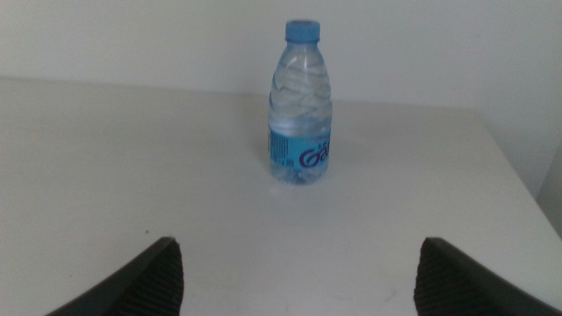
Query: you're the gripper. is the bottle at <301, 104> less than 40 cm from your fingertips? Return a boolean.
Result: true
